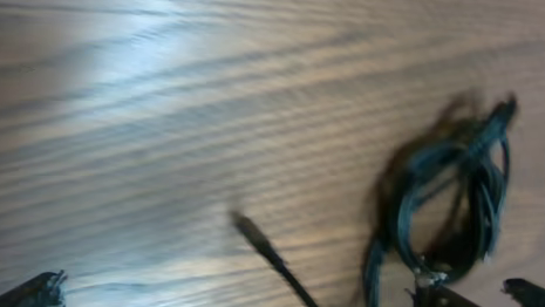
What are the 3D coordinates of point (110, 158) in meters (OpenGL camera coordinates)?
(-0.075, -0.002, -0.172)

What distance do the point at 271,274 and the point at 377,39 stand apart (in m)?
0.154

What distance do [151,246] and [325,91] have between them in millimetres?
127

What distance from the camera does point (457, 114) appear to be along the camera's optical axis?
0.913ft

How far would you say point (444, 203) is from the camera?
11.51 inches

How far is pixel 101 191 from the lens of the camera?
0.566ft

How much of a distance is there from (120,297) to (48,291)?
0.114 meters

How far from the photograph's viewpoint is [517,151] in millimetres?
323

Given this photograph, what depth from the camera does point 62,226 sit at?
0.167 metres

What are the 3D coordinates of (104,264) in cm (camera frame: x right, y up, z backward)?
(-8.2, -5.4, -18.0)

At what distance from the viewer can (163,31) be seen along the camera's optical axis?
17.2 centimetres

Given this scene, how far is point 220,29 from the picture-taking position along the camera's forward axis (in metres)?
0.185

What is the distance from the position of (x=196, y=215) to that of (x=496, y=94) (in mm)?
239

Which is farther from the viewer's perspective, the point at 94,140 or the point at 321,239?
the point at 321,239

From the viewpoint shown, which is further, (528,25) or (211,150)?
(528,25)

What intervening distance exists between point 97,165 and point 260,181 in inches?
3.37

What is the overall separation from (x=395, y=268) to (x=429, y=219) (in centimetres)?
4.4

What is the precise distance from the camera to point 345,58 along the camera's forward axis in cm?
22.3

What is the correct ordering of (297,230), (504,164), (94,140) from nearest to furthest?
(94,140), (297,230), (504,164)

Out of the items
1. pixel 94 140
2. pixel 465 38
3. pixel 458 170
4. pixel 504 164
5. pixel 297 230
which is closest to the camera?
pixel 94 140

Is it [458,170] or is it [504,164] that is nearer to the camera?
[458,170]

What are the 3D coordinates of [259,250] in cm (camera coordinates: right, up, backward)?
(-0.8, -5.7, -22.1)

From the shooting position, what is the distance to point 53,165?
0.526 feet
